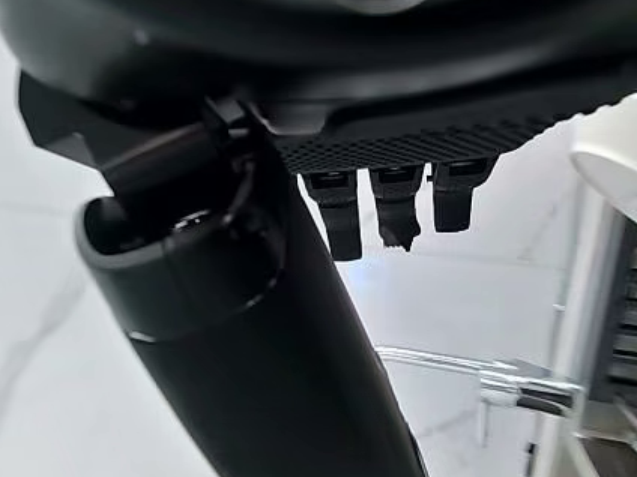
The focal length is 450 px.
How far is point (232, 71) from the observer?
52 mm

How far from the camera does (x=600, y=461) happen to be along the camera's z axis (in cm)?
37.6

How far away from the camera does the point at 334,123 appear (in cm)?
6.4

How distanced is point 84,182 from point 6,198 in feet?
0.426

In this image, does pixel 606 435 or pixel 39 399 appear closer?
pixel 606 435

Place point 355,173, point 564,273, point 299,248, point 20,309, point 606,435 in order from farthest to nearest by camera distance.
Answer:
1. point 20,309
2. point 564,273
3. point 606,435
4. point 355,173
5. point 299,248

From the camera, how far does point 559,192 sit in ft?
1.774

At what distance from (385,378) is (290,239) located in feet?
0.093

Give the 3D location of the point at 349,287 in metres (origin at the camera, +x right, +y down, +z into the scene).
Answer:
(0.044, 0.070, 0.634)

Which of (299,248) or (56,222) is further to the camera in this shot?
(56,222)

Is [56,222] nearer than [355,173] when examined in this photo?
No

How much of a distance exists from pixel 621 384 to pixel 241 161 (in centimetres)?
46.9

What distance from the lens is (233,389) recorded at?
6.1 centimetres

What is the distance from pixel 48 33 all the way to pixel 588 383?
486 mm

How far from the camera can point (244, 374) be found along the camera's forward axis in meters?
0.060

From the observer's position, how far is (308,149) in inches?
3.25

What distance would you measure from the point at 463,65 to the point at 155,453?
0.744 metres

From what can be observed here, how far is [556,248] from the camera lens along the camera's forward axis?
543mm

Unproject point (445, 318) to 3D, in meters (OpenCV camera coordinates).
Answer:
(0.170, 0.108, 0.591)

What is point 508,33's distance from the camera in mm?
51

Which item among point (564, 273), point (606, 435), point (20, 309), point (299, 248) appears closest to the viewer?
point (299, 248)

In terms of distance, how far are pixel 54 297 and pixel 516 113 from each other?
74.7 cm

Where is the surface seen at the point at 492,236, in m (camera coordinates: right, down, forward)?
(0.220, -0.002, 0.568)
